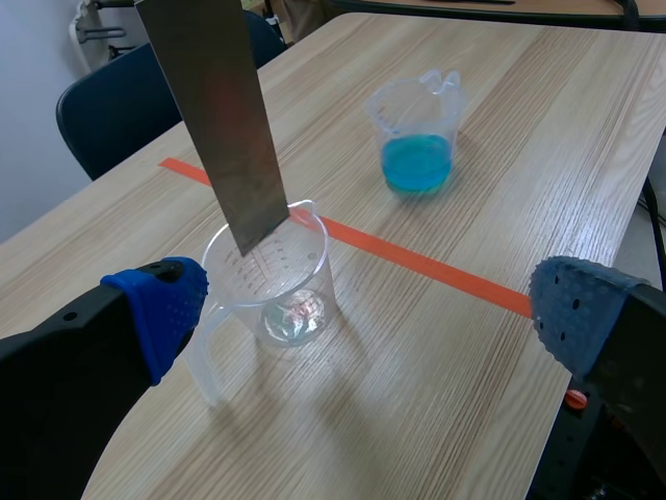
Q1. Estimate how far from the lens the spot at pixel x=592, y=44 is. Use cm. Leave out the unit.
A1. 58.4

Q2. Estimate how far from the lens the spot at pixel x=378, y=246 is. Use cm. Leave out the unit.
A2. 39.4

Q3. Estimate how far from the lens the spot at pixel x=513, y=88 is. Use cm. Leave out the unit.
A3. 54.0

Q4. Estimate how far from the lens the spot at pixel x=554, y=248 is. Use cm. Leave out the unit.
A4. 35.9

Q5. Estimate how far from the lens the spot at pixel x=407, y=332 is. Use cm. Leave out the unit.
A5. 32.9

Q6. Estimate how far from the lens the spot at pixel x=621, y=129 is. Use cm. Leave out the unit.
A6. 44.9

